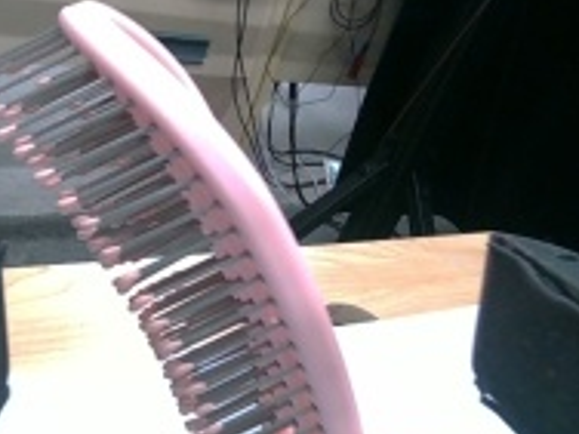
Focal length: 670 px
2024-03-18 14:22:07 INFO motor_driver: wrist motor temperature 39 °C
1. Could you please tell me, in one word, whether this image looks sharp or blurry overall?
Blurry
2. Quick one: depth of the surface at <478, 38>? [m]
1.39 meters.
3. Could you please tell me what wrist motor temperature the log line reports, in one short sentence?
The log line reports a wrist motor temperature of 39 °C.
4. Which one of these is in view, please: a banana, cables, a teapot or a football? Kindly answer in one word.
Cables
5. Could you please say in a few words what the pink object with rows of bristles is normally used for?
Brushing or detangling hair
